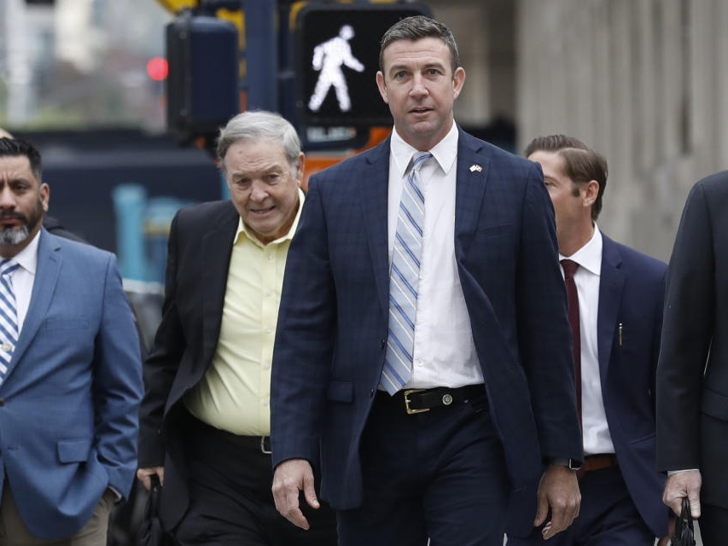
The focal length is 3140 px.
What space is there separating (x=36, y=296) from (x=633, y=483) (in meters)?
2.52

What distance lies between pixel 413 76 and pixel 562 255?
7.82ft

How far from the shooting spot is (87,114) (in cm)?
6753

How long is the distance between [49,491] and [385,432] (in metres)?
2.59

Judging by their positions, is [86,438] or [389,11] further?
[389,11]

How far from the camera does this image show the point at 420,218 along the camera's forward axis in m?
9.79

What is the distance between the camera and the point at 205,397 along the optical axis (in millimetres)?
12128

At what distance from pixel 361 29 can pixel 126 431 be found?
212 inches

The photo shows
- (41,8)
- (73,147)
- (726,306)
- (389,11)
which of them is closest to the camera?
(726,306)

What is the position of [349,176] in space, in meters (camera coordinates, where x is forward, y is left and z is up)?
(10.09, 0.05, 0.31)

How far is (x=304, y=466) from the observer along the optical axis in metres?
9.70

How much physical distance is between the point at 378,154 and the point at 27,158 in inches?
104

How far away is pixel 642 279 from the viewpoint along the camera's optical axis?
11.7m

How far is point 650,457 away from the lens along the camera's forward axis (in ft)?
37.0

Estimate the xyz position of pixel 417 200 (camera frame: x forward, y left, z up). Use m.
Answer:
(9.86, -0.17, 0.23)

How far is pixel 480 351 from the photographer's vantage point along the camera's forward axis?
9.48m

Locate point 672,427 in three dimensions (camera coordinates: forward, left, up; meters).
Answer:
(9.55, -0.94, -0.47)

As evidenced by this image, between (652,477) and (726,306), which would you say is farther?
(652,477)

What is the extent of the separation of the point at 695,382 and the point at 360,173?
129 centimetres

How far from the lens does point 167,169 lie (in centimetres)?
6327

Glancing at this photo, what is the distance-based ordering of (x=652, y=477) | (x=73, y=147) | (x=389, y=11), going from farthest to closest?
(x=73, y=147) → (x=389, y=11) → (x=652, y=477)

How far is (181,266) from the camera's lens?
491 inches

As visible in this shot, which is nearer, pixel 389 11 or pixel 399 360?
pixel 399 360
